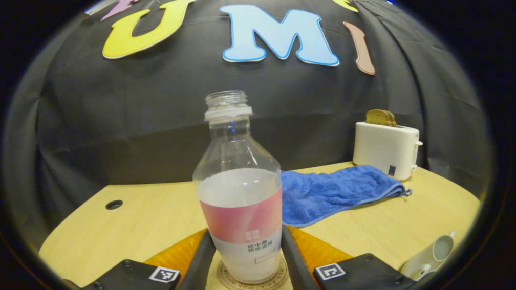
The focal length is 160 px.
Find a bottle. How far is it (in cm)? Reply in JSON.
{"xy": [236, 176], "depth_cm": 9.2}
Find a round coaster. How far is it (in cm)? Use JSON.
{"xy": [281, 275], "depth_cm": 14.1}
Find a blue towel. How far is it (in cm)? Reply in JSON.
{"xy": [320, 194], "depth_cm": 29.9}
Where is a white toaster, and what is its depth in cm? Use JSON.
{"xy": [379, 140], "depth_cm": 36.2}
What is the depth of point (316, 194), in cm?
30.3
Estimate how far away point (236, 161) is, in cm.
9.5
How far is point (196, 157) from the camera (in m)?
0.45
